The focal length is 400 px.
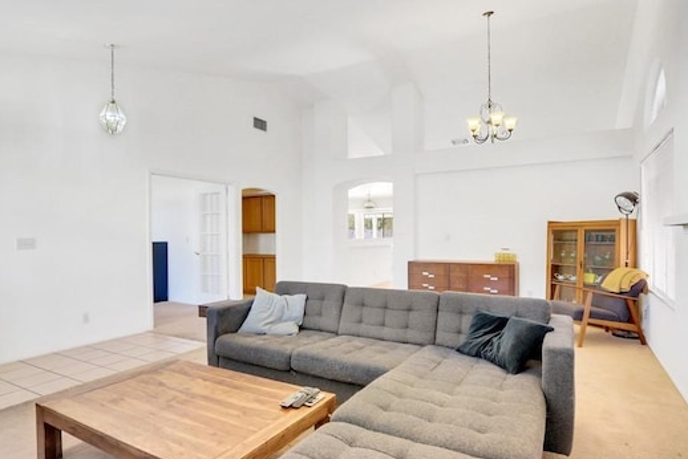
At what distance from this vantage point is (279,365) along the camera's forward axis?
2786 millimetres

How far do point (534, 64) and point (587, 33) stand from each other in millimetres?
807

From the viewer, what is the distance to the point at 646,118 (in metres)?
4.32

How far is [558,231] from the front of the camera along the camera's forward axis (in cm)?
546

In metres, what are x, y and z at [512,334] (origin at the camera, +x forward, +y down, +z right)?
(2.38, 0.63, 1.00)

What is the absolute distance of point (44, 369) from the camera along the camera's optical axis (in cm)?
362

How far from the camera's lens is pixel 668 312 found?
3370 millimetres

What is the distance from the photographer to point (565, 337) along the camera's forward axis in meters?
2.22

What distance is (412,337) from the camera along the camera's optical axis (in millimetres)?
2916

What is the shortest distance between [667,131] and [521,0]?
6.10 feet

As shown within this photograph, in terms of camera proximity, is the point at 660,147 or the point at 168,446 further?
the point at 660,147

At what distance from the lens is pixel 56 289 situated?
13.8ft

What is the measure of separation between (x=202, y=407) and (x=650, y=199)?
4.65 m

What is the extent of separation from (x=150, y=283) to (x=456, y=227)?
4.42 metres

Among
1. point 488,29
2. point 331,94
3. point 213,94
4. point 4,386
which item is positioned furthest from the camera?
point 331,94

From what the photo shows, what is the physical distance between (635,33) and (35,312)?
7.20m

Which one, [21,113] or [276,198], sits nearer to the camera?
[21,113]

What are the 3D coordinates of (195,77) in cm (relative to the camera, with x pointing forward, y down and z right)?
(561, -210, -205)

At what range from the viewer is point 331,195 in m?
7.24

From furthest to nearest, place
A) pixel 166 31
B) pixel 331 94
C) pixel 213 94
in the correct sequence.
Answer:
pixel 331 94, pixel 213 94, pixel 166 31

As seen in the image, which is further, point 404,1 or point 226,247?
point 226,247

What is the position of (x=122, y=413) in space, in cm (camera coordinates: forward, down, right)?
(188, 88, -105)

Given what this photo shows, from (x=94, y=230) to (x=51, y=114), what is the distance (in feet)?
4.17
